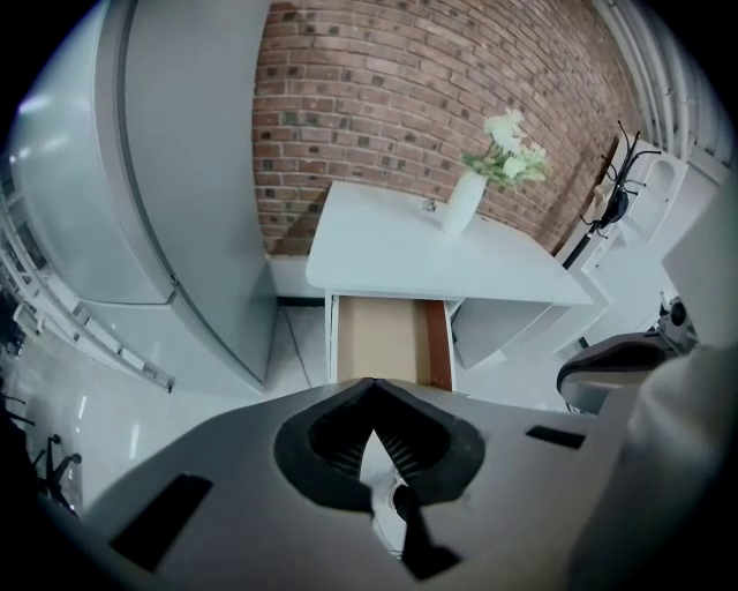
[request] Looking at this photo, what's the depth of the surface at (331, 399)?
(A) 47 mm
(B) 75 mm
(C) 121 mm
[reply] (B)
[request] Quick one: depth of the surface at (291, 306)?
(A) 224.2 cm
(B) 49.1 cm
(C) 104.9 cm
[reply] (C)
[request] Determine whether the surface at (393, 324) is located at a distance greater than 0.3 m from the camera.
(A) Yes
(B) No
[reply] (A)
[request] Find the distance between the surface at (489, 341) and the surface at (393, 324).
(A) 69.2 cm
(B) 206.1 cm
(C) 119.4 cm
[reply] (A)
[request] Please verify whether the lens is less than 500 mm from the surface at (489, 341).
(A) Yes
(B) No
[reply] (B)
